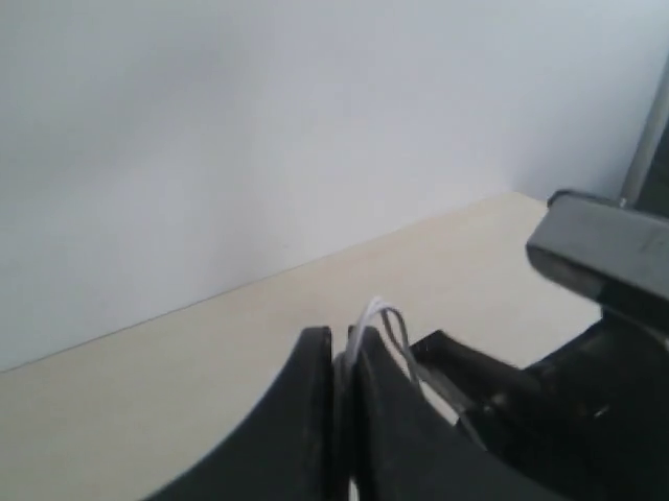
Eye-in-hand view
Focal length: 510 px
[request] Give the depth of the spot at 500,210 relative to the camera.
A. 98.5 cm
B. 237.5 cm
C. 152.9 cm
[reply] A
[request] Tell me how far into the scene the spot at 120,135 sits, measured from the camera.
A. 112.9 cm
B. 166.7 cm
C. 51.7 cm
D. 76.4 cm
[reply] C
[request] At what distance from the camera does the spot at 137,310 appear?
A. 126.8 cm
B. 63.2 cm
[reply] B
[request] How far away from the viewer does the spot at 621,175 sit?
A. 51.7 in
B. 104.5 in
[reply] A
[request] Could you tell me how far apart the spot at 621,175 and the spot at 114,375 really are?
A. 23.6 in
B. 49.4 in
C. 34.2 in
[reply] B
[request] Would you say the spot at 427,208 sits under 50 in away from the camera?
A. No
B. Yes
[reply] B
